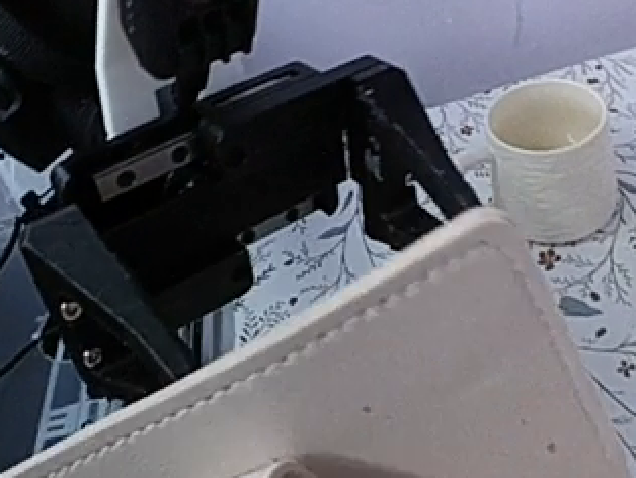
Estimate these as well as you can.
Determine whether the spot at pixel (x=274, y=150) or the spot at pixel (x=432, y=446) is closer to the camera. the spot at pixel (x=432, y=446)
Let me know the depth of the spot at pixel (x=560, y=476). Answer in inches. 4.6 in
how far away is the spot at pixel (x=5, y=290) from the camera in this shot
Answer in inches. 26.5 in
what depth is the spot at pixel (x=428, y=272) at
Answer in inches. 4.2 in
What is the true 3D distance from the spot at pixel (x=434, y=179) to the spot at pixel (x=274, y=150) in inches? 2.1 in
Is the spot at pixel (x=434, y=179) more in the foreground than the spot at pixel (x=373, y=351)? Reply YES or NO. NO
